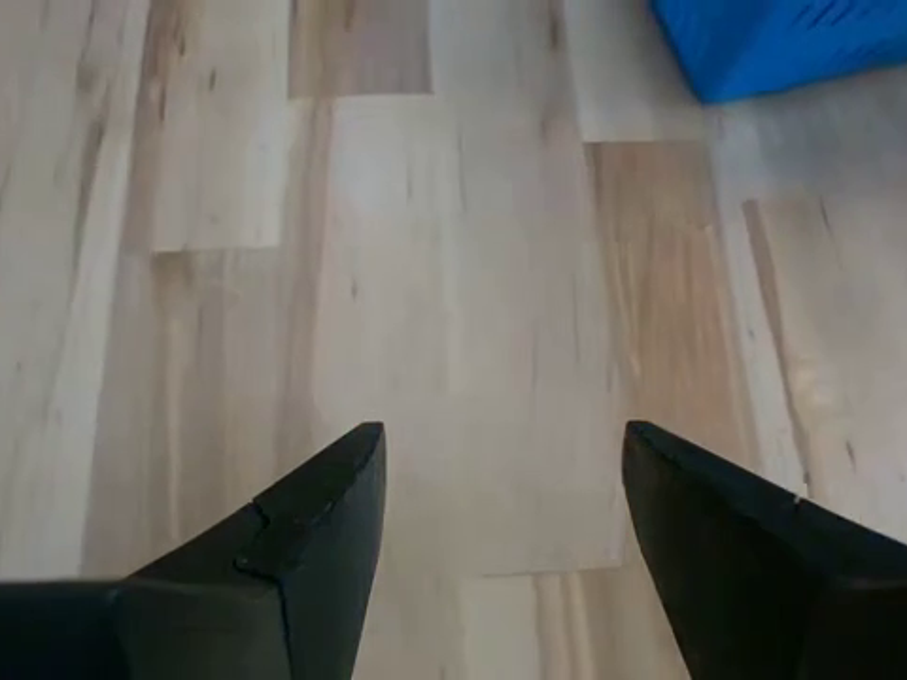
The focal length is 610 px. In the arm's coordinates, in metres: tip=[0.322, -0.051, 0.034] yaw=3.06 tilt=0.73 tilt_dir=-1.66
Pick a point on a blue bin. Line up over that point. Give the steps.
Blue bin: pixel (822, 38)
Spot straight below the gripper: (496, 481)
Error right in the picture ≈ 0.089 m
Error up in the picture ≈ 0.115 m
Picture right, in the arm's axes = (cos(yaw), sin(yaw)) = (cos(3.06), sin(3.06)) = (-0.997, 0.082)
Picture up, in the arm's axes = (-sin(yaw), cos(yaw)) = (-0.082, -0.997)
Move = error right * picture right + error up * picture up = 0.089 * (-0.997, 0.082) + 0.115 * (-0.082, -0.997) = (-0.098, -0.107) m
Goal = tip + move = (0.322, -0.051) + (-0.098, -0.107) = (0.224, -0.158) m
Length of the move = sqrt((-0.098)^2 + (-0.107)^2) = 0.145 m
Lined up already (within 0.02 m)? 0.145 >= 0.02, so no
